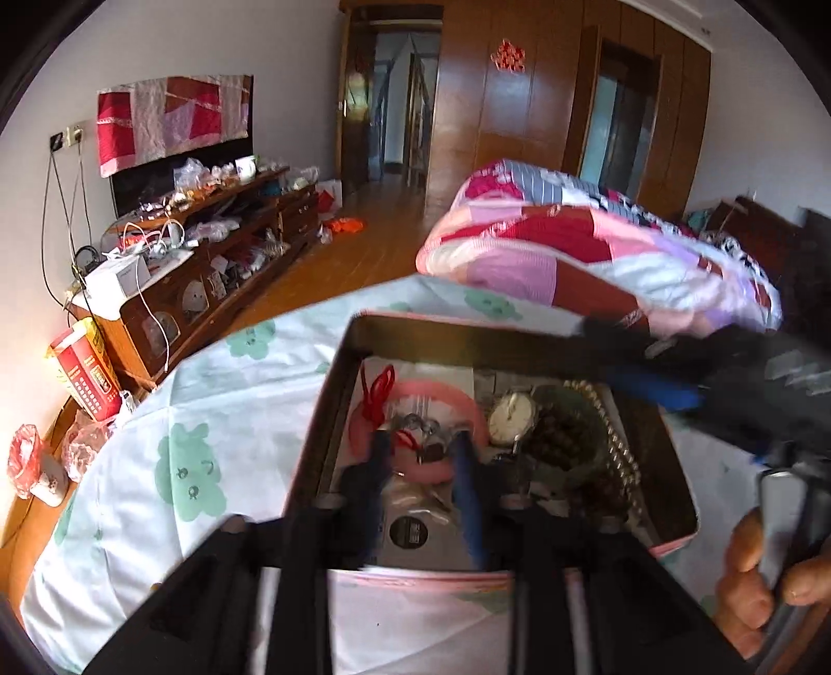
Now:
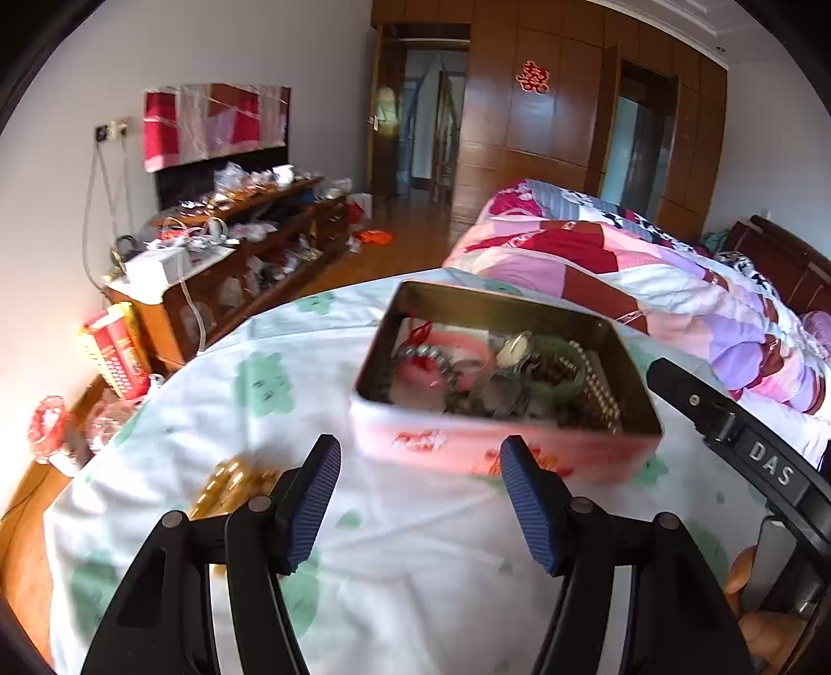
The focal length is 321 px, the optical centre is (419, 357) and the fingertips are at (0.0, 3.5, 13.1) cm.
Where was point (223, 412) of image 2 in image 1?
[148, 511]
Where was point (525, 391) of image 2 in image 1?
[527, 474]
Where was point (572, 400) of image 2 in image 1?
[588, 480]
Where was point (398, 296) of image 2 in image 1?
[351, 333]
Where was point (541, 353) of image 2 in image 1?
[545, 406]
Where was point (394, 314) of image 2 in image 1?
[348, 355]
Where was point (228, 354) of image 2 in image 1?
[150, 426]
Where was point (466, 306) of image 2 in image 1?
[440, 338]
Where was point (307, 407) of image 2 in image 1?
[241, 504]
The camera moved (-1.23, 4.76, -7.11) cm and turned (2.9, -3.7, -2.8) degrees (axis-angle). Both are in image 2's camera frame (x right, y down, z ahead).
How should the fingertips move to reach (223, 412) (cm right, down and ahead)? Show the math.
In image 1: (148, 511)
Lens distortion: too large to triangulate
Estimated depth ≈ 19.1 cm
Right of the camera ≈ -13.7 cm
Down from the camera ≈ 3.8 cm
From the fingertips = (right, down, depth) − fingertips = (-13.7, 3.8, 19.1) − (0.0, 3.5, 13.1) = (-13.7, 0.3, 6.0) cm
Is that point where the fingertips would close? no
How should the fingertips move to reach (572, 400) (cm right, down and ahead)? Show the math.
In image 1: (588, 480)
Lens distortion: too large to triangulate
Estimated depth ≈ 20.4 cm
Right of the camera ≈ 10.7 cm
Down from the camera ≈ 2.9 cm
From the fingertips = (right, down, depth) − fingertips = (10.7, 2.9, 20.4) − (0.0, 3.5, 13.1) = (10.7, -0.6, 7.3) cm
Is that point where the fingertips would close? no
